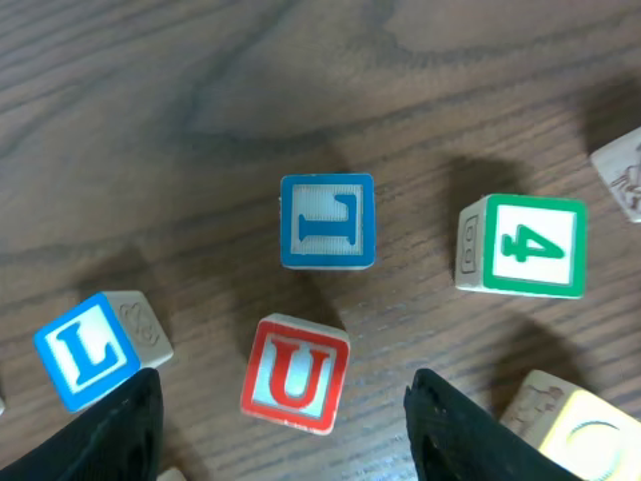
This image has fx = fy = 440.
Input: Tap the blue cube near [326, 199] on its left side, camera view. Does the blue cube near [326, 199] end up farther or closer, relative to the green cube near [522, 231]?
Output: closer
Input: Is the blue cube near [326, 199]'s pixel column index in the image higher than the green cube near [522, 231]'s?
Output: no
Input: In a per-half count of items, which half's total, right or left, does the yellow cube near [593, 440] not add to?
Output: left
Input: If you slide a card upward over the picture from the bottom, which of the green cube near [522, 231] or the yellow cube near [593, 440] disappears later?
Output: the green cube
